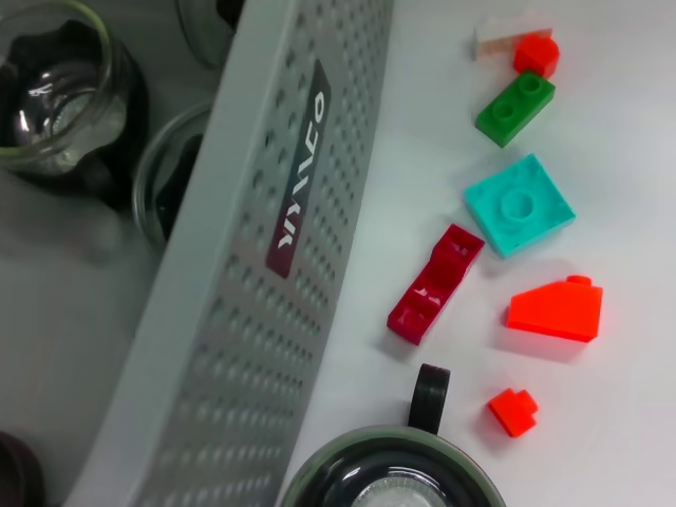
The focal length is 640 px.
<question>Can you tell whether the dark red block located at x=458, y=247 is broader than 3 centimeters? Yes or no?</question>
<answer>no</answer>
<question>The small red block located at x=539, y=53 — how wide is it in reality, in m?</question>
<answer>About 0.017 meters, judging by the image.</answer>
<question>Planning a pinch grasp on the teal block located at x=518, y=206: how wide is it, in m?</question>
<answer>Something like 0.033 meters.</answer>
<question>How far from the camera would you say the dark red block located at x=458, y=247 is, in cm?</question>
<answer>It's roughly 25.7 centimeters from the lens.</answer>
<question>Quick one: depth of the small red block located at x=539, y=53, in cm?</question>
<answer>26.9 centimeters.</answer>
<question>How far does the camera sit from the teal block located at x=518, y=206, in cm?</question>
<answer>Around 25.7 centimeters.</answer>
